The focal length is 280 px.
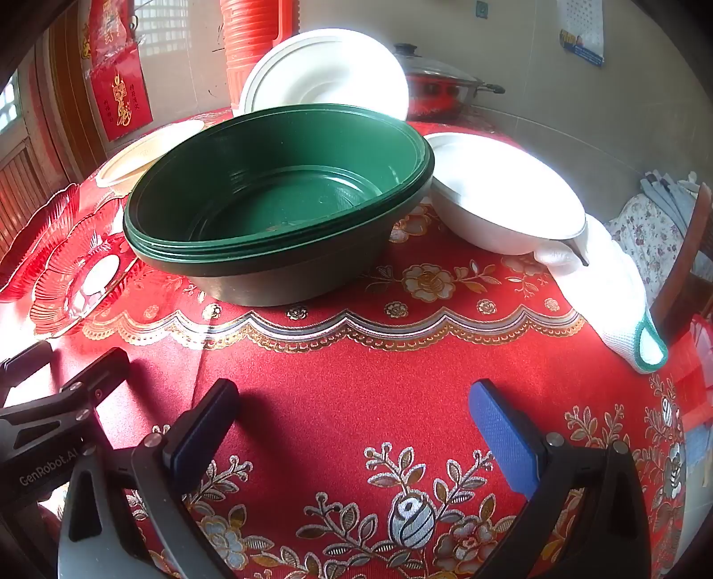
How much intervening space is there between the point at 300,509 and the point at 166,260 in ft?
0.36

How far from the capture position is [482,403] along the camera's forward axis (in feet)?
0.32

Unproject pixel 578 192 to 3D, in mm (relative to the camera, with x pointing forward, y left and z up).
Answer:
(630, -751, 365)

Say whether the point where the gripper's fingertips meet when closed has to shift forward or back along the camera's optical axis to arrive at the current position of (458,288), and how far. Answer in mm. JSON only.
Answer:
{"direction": "forward", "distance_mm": 20}

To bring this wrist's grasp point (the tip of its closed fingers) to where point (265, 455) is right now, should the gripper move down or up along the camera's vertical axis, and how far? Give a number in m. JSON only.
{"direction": "down", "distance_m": 0.028}

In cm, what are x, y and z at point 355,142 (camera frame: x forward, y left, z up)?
(18.2, -0.2, 11.9)

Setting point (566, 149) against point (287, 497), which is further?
point (566, 149)

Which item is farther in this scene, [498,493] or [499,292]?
[499,292]

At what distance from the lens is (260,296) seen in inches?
4.77

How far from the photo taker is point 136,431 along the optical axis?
95 mm

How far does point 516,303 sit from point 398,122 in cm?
13.5

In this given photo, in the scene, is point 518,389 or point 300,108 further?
point 300,108

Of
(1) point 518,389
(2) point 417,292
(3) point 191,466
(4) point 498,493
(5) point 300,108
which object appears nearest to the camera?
(3) point 191,466

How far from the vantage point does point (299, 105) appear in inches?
6.94

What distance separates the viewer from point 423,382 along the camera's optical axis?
11.7 cm

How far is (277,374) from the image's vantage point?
12.0 centimetres

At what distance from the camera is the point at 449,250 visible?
0.17m

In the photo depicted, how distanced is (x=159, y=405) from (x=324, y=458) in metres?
0.09

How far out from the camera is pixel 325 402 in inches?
4.42

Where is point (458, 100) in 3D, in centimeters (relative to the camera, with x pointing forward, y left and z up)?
(30.2, -15.5, 29.5)

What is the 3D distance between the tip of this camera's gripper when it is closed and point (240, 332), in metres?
0.06

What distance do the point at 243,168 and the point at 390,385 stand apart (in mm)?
195

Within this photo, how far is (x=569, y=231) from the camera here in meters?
0.12

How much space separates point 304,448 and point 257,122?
0.737 feet

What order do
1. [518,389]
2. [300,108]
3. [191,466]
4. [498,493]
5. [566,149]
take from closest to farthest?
[191,466] < [498,493] < [518,389] < [300,108] < [566,149]

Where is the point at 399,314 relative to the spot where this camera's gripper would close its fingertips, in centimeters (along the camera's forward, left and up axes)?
(1.0, -2.2, 3.0)

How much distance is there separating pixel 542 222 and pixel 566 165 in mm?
736
